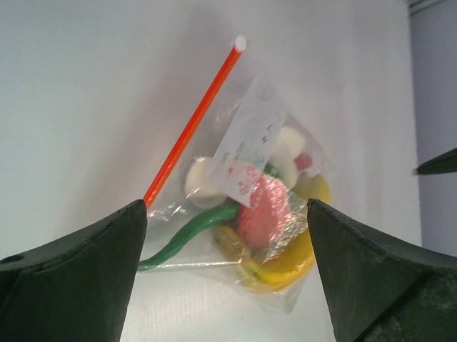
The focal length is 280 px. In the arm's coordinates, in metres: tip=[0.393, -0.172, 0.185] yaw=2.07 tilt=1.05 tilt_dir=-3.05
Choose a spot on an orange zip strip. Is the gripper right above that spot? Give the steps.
Orange zip strip: pixel (188, 133)
Going straight down, the gripper lands at: (148, 196)
Gap right in the image ≈ 0.036 m
Gap up in the image ≈ 0.061 m
Image right, in the arm's axes = (cos(yaw), sin(yaw)) = (cos(2.07), sin(2.07)) = (-0.479, 0.878)
Image up, in the arm's axes = (-sin(yaw), cos(yaw)) = (-0.878, -0.479)
Move = gap right × image right + gap up × image up = 0.036 × (-0.479, 0.878) + 0.061 × (-0.878, -0.479) = (-0.071, 0.002) m
Goal = tip + move = (0.393, -0.172) + (-0.071, 0.002) = (0.322, -0.170) m
Length of the move = √((-0.071)² + 0.002²) = 0.071 m
Lined up (within 0.02 m)? 0.071 ≥ 0.02, so no
